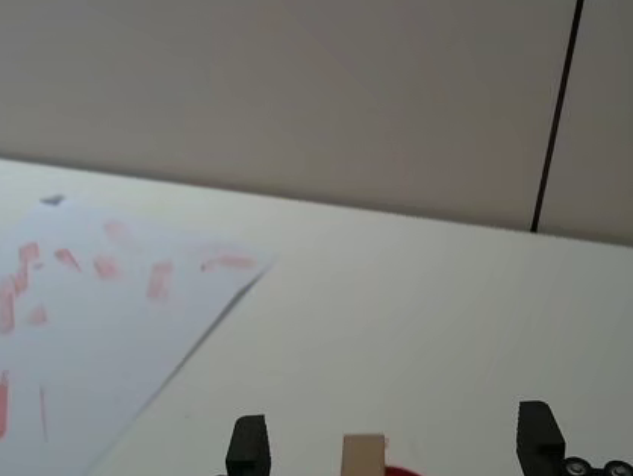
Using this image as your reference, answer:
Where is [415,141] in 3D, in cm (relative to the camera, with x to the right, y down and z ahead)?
(7.9, -7.6, 47.0)

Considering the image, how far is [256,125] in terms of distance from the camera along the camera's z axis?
50.2 cm

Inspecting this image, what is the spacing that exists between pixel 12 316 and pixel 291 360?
7.29 inches

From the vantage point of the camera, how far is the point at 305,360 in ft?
1.192

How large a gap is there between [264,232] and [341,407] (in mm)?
176

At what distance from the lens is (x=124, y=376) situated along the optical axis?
358 mm

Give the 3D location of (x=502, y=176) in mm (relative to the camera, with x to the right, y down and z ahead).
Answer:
(147, -49, 463)

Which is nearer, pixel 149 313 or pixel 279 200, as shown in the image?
pixel 149 313

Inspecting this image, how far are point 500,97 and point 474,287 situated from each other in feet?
0.470

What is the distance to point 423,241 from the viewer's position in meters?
0.452

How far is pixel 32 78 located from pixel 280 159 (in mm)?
223

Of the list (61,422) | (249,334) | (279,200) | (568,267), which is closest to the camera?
(61,422)

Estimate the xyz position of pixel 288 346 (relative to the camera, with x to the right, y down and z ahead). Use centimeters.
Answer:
(-1.7, 6.8, 37.3)

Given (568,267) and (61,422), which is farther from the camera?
(568,267)

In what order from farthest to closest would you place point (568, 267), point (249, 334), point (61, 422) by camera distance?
point (568, 267) > point (249, 334) > point (61, 422)

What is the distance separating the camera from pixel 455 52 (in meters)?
0.430

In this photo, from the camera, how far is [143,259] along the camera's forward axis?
1.465 feet

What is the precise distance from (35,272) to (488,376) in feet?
1.045

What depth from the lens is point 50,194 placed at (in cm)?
52.6

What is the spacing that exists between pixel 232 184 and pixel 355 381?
0.815 ft

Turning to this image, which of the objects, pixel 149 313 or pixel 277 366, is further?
pixel 149 313

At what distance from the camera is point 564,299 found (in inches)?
15.65

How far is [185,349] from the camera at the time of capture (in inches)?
14.72
